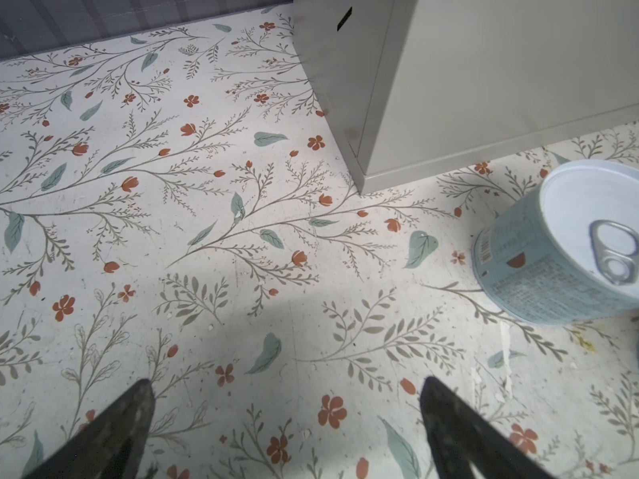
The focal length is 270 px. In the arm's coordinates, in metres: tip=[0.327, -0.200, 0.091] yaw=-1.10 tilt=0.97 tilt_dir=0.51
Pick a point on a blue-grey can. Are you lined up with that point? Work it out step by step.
Blue-grey can: pixel (571, 258)
Spot straight below the gripper: (290, 397)
Gap right in the image ≈ 0.134 m
Gap up in the image ≈ 0.052 m
Image right, in the arm's axes = (cos(yaw), sin(yaw)) = (cos(-1.10), sin(-1.10)) = (0.454, -0.891)
Image up, in the arm's axes = (-sin(yaw), cos(yaw)) = (0.891, 0.454)
Move = gap right × image right + gap up × image up = 0.134 × (0.454, -0.891) + 0.052 × (0.891, 0.454) = (0.107, -0.096) m
New position = tip + move = (0.327, -0.200) + (0.107, -0.096) = (0.434, -0.296) m
Length of the move = √(0.107² + (-0.096)²) = 0.144 m
Lined up (within 0.02 m)? 0.144 ≥ 0.02, so no
